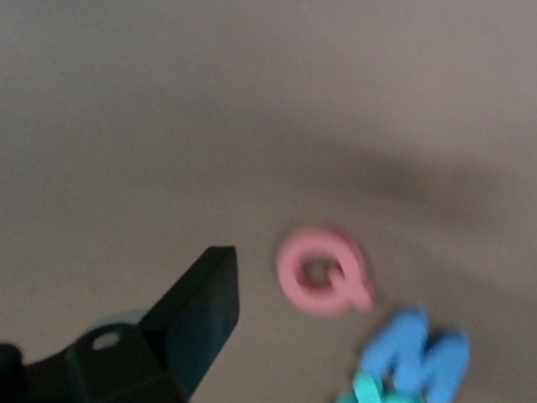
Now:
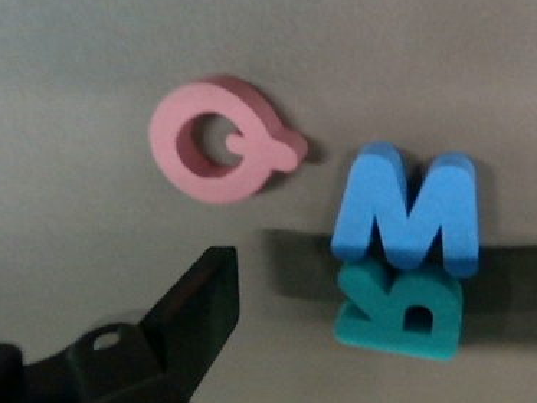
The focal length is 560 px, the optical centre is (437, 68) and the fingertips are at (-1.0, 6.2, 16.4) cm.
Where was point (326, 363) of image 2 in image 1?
out of view
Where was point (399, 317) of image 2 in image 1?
out of view
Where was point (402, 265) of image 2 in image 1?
[403, 392]
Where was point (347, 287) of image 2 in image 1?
[359, 392]
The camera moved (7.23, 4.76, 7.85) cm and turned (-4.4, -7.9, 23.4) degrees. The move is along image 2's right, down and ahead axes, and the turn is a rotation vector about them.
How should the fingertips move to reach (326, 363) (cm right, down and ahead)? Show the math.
Match in image 1: out of view, so can't triangulate
Estimated depth ≈ 16.4 cm
Right of the camera = (x - centre x) * depth / focal length = (326 - 437) * 16.4 / 560 = -3.3 cm
Down from the camera = (y - centre y) * depth / focal length = (363 - 68) * 16.4 / 560 = 8.6 cm
From the fingertips = (right, down, depth) - fingertips = (-3.3, 8.6, 16.4) - (-1.0, 6.2, 16.4) = (-2.3, 2.4, 0.0) cm
Between the fingers? no
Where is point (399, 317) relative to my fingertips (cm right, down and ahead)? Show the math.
Match in image 1: out of view, so can't triangulate
Estimated depth ≈ 14.8 cm
Right of the camera = (x - centre x) * depth / focal length = (399 - 437) * 14.8 / 560 = -1.0 cm
Down from the camera = (y - centre y) * depth / focal length = (317 - 68) * 14.8 / 560 = 6.6 cm
From the fingertips = (right, down, depth) - fingertips = (-1.0, 6.6, 14.8) - (-1.0, 6.2, 16.4) = (0.0, 0.4, -1.6) cm
Between the fingers? yes
